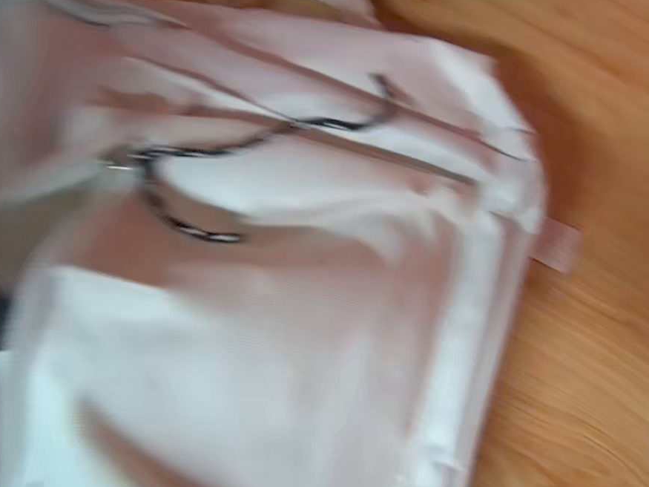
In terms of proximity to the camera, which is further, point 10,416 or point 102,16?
point 102,16

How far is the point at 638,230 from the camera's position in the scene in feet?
0.828

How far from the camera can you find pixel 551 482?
0.769 ft

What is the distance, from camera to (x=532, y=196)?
0.757ft

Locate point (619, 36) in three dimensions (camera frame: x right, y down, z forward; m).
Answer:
(0.191, -0.128, 0.287)

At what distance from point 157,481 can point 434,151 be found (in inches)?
6.23

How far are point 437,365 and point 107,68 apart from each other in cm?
19.3

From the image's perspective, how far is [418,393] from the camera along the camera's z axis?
0.715 feet

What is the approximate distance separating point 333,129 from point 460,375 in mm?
118

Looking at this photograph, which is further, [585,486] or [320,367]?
[585,486]

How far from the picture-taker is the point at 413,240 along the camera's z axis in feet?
0.729

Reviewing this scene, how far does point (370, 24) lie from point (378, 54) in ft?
0.262

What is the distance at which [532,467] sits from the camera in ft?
0.784

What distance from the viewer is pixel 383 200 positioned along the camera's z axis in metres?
0.220

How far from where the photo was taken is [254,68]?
0.240 metres

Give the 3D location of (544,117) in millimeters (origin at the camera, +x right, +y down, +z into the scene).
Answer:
(136, -74, 288)

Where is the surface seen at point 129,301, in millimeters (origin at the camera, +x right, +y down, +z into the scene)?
(-60, 18, 189)

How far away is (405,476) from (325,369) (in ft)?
0.184

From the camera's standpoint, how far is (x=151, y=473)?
0.632 feet

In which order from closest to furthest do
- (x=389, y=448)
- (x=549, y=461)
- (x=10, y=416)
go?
(x=10, y=416)
(x=389, y=448)
(x=549, y=461)

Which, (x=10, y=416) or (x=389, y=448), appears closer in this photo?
(x=10, y=416)

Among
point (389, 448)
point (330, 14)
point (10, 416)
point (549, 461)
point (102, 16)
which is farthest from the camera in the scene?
point (330, 14)

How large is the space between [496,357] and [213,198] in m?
0.140
